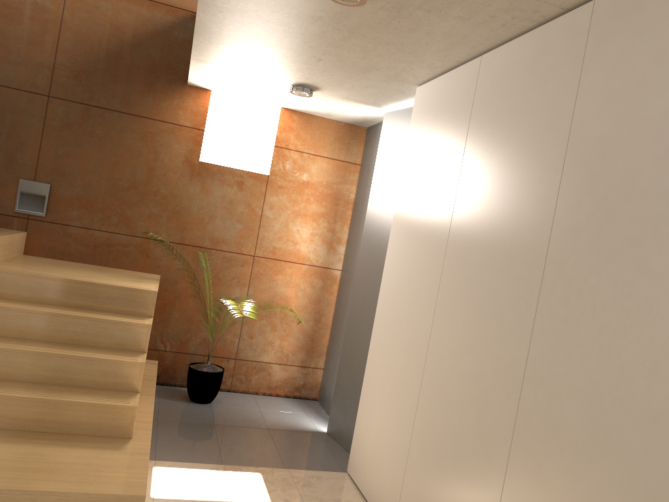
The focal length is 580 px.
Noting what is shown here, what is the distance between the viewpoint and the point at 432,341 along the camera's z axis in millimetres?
2880

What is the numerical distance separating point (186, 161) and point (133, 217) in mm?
635

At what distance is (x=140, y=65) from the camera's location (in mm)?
4693

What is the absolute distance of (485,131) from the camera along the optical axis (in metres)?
2.72

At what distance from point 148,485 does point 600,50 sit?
2914 mm

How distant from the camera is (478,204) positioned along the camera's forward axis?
2.67 metres

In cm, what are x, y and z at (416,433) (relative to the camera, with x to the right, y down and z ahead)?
(41, 90, 288)

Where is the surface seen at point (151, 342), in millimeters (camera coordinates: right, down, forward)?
(-1534, 771, 4866)

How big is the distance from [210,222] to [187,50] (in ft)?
4.69

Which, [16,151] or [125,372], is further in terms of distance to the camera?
[16,151]

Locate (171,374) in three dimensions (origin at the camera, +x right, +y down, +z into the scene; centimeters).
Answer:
(-139, 105, 493)

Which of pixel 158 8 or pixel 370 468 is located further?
pixel 158 8

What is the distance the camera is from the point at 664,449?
153 centimetres

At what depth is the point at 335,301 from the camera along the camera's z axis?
5281 millimetres

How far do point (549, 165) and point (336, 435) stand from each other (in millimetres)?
2844

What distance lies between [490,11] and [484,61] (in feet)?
1.49

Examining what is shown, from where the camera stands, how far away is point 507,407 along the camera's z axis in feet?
7.23

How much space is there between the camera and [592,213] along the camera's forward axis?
194 cm

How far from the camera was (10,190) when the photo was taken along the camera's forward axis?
4.50 meters

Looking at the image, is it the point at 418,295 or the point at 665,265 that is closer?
the point at 665,265

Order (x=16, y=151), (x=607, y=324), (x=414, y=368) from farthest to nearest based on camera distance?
(x=16, y=151) > (x=414, y=368) > (x=607, y=324)

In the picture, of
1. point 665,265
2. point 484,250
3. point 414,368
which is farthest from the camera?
point 414,368

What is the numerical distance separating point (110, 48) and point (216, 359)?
270 cm
